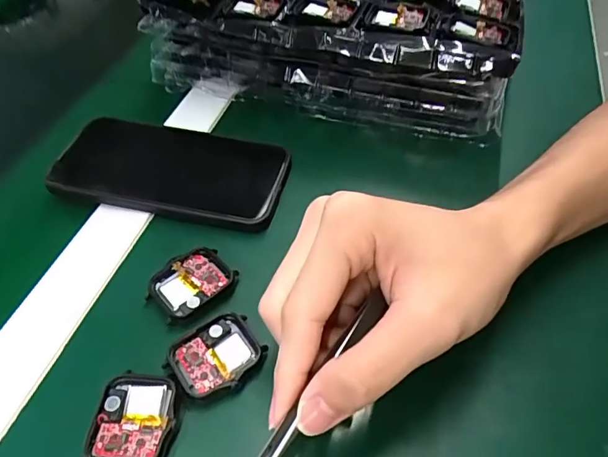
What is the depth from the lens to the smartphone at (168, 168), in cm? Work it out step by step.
Edges: (63, 152), (281, 192)
Real size across the line of sight ≈ 15.7 cm
Size in pixels = √((281 − 63)² + (192 − 152)²) = 222 px
Focal length ≈ 470 px
Distance from the camera = focal length × real size / size in pixels = 470 × 15.7 / 222 = 33.2 cm
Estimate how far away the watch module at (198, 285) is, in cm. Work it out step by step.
Edges: (147, 299), (218, 255)
Real size across the line of sight ≈ 4.9 cm
Size in pixels = √((218 − 147)² + (299 − 255)²) = 84 px
Distance from the camera = focal length × real size / size in pixels = 470 × 4.9 / 84 = 27.4 cm
